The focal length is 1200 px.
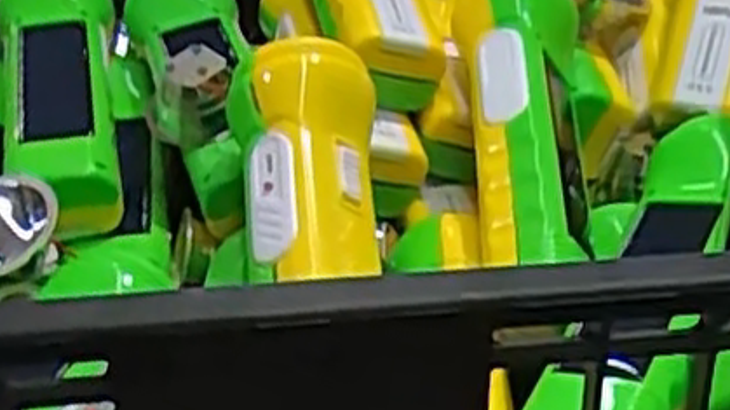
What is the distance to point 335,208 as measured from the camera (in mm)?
414

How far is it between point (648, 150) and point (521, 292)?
0.724 feet

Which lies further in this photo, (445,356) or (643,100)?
(643,100)

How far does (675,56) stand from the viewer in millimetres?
529

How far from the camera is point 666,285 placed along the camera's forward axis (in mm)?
275

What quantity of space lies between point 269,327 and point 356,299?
20 millimetres

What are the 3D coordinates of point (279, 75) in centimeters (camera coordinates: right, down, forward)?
(-3.1, -4.7, 43.7)

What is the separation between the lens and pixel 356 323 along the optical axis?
270mm

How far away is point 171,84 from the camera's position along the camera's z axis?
473 millimetres

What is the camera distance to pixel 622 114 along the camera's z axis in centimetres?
49.5

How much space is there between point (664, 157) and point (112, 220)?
0.215m

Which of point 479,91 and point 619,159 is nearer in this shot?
point 479,91

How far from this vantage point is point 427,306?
0.884ft

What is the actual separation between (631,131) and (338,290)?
256 millimetres

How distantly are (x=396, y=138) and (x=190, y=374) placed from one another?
0.213 meters

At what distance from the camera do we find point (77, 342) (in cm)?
26.9

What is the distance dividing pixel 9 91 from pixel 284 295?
0.923ft

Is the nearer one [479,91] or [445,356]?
[445,356]

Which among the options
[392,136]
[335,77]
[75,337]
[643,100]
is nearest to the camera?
[75,337]

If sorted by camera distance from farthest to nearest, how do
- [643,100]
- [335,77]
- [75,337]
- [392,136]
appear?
1. [643,100]
2. [392,136]
3. [335,77]
4. [75,337]

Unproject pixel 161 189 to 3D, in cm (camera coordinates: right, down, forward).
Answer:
(-8.4, -0.7, 51.0)

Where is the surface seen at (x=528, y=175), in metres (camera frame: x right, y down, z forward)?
(0.058, -0.010, 0.422)

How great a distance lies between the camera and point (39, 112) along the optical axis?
482mm
